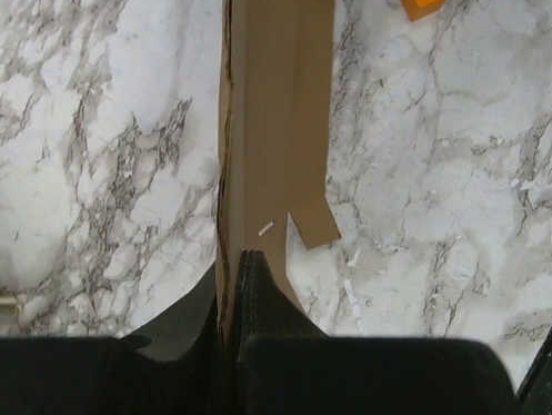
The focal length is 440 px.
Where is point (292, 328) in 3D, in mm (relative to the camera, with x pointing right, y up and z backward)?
(3, -23, -82)

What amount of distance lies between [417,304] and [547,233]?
127 millimetres

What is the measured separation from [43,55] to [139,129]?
123 millimetres

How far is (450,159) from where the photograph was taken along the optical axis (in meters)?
0.39

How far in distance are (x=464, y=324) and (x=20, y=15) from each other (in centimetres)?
50.9

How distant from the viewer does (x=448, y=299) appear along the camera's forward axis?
386mm

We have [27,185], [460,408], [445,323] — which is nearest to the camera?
[460,408]

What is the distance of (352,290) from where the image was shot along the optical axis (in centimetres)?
39.1

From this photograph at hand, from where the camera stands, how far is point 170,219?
1.321ft

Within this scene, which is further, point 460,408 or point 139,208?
point 139,208

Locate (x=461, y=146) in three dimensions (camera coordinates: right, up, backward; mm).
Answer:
(163, 54, -387)

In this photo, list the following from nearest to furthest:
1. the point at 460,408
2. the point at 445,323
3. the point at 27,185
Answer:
the point at 460,408 < the point at 445,323 < the point at 27,185

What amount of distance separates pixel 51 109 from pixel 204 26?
0.17 metres

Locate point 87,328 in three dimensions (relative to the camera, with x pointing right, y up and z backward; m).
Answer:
(-0.180, -0.115, -0.407)

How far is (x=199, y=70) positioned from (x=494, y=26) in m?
0.27

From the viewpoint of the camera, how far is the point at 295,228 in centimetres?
39.2

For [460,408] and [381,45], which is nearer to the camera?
[460,408]

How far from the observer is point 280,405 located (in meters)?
0.03

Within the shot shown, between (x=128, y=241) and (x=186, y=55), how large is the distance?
183 millimetres

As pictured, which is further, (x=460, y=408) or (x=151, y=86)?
(x=151, y=86)

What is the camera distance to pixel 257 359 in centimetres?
3.3

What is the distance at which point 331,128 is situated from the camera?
0.39m

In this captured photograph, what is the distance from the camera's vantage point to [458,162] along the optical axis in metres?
0.39
